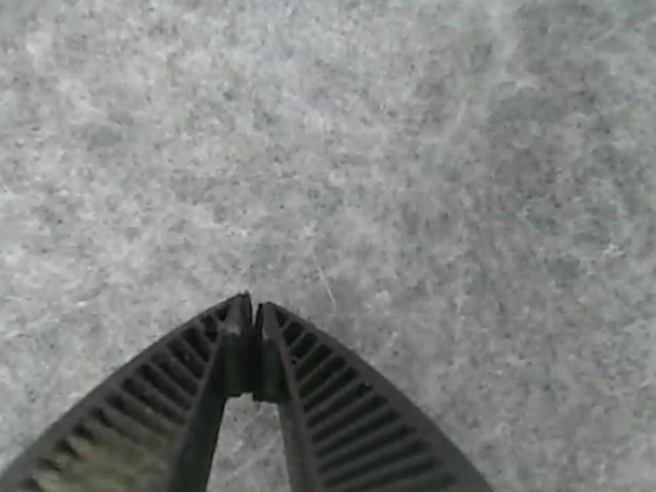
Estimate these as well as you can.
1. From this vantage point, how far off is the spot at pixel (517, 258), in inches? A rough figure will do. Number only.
6
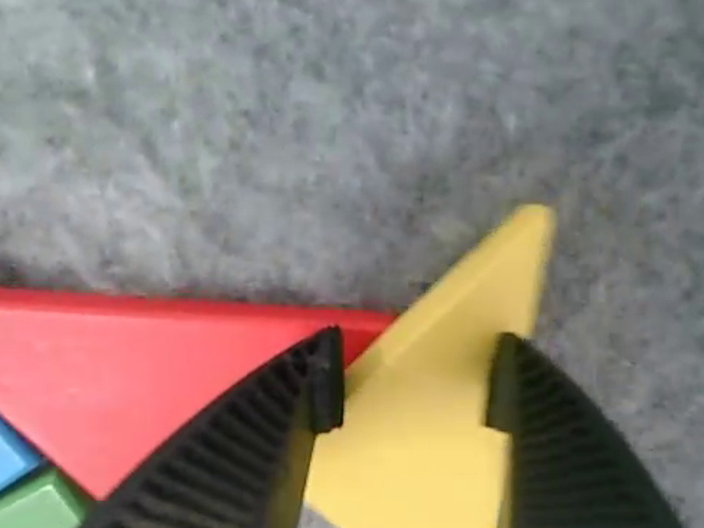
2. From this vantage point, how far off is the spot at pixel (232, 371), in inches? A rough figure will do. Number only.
5
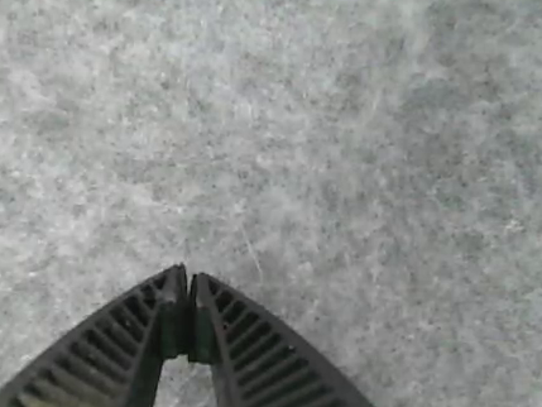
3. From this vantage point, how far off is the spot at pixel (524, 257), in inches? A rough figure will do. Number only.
6
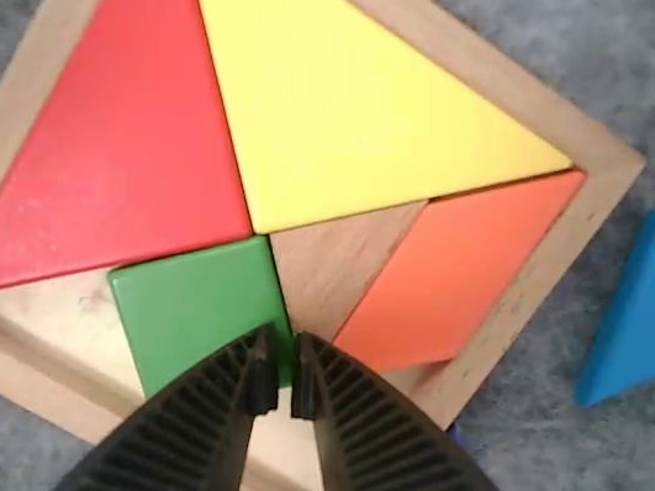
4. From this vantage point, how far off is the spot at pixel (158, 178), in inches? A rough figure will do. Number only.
5
